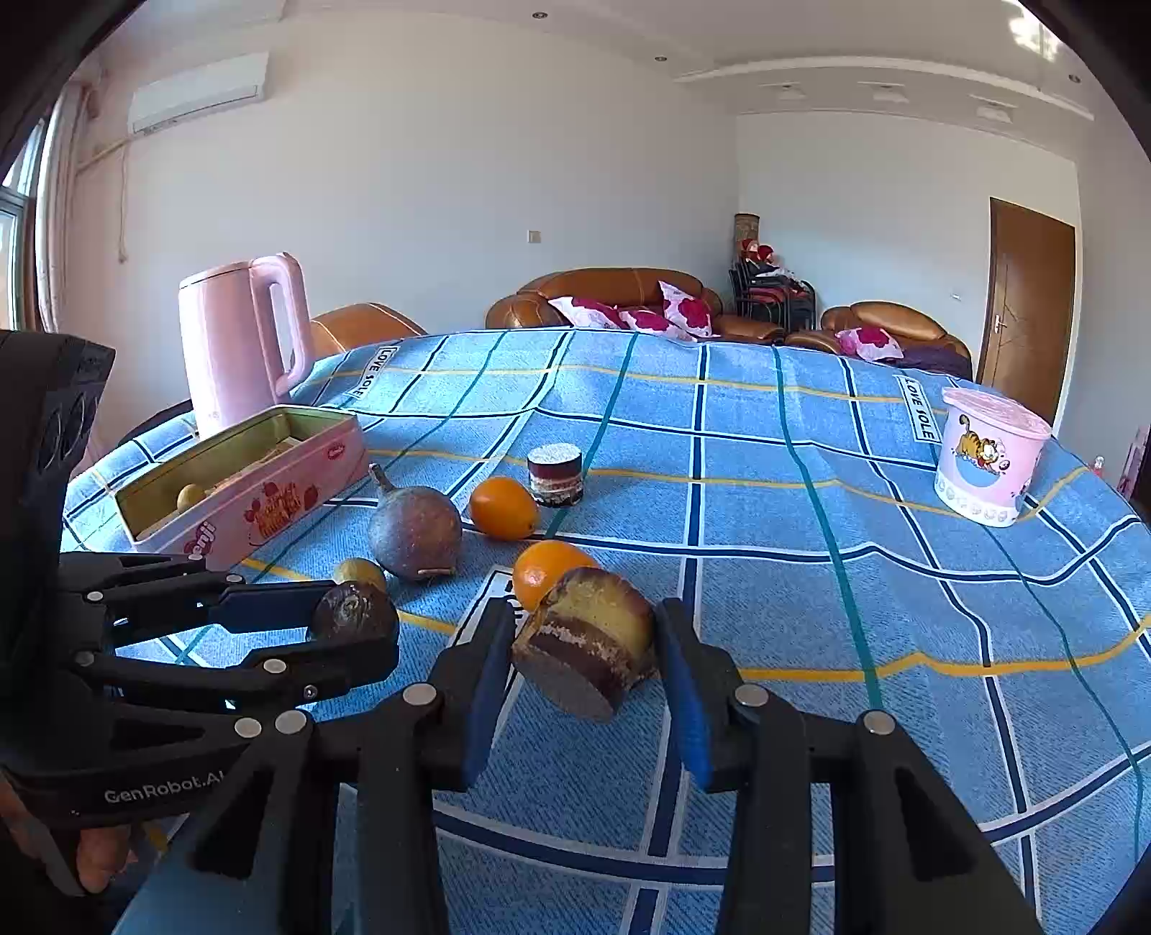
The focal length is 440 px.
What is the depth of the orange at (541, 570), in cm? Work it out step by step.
Real size ≈ 3.2 cm
Opposite edges: (513, 590), (576, 547)
Size in pixels = sqrt((576 - 513)^2 + (590 - 547)^2) = 76 px
Depth = focal length * real size / size in pixels = 440 * 3.2 / 76 = 18.5 cm
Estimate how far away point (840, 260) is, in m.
3.130
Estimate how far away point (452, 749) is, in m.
0.066
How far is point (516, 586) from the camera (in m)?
0.183
